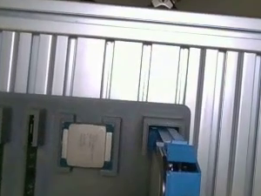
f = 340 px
(1) the chip at column 85, row 145 how wide
(in m) Just the number.
Solution: 0.051
(2) How far is it from the grey holder at column 44, row 111 over to the chip at column 85, row 145, in m? Just the number.
Solution: 0.056
